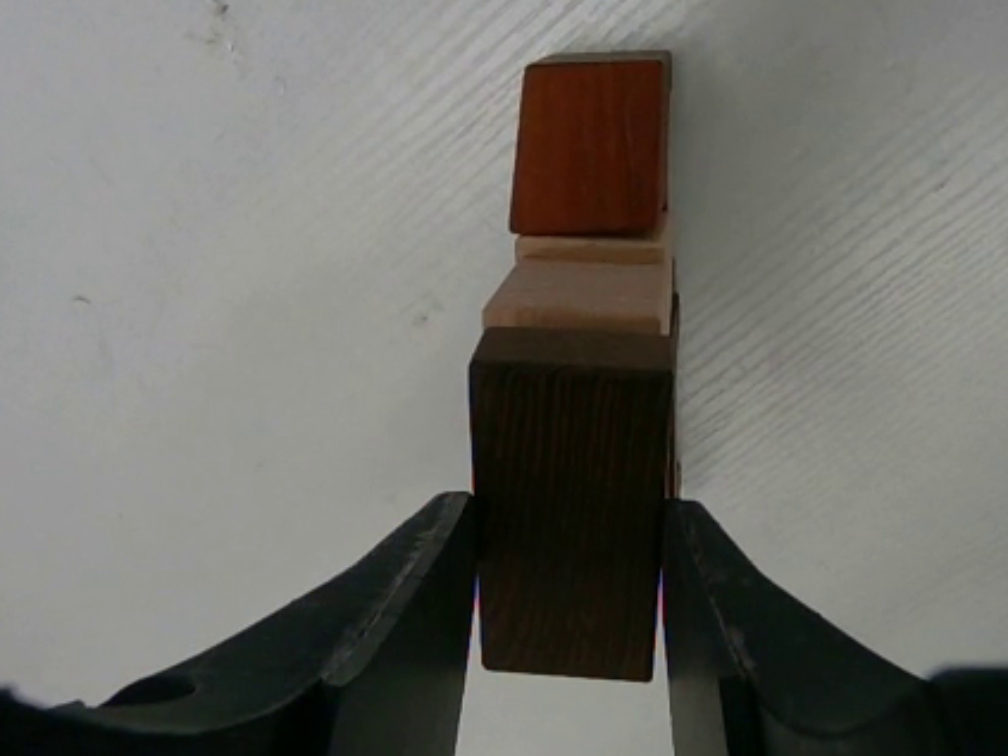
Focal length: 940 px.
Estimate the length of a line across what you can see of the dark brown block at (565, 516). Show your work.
Actual span ≈ 5.9 cm
Edges: (558, 673), (574, 332)
Span in pixels = √((574 − 558)² + (673 − 332)²) = 341 px
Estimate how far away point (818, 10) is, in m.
0.21
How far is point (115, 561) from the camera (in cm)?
30.6
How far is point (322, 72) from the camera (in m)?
0.23
